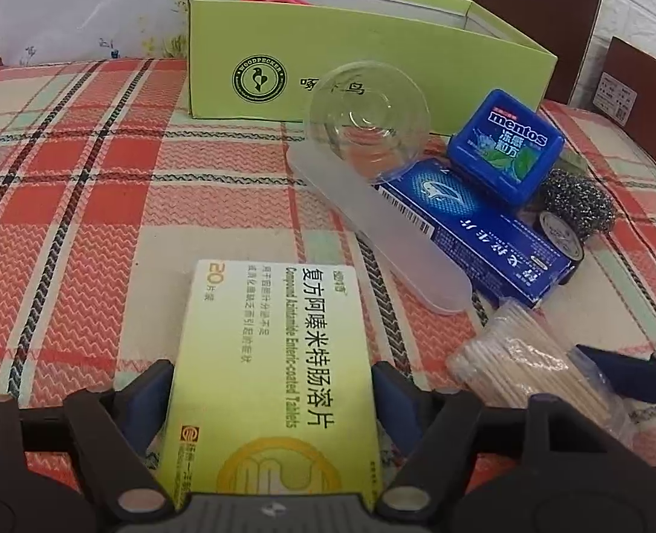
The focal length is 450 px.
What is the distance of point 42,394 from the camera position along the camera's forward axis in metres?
0.135

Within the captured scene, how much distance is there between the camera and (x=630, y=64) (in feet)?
1.433

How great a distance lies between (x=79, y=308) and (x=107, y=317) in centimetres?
1.4

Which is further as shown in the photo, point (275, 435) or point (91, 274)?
point (91, 274)

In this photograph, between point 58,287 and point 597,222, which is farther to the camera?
point 597,222

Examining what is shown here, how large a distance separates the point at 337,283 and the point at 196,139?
0.507 feet

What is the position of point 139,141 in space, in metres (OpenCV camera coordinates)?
(-0.118, -0.080, 0.258)

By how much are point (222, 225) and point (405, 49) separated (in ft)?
0.576

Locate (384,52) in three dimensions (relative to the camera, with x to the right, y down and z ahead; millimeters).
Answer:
(41, -143, 278)

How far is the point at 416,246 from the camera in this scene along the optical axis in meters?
0.219

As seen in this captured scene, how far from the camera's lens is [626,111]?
0.462 meters

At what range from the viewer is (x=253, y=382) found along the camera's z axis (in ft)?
0.462

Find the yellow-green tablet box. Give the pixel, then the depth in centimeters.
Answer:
(274, 371), 14.5 centimeters

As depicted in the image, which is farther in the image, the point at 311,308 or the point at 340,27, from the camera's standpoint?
the point at 340,27

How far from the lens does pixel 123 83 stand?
0.316 m

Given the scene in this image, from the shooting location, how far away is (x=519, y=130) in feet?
0.755

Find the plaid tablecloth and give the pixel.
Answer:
(6, 214)

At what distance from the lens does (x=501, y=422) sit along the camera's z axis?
0.089m
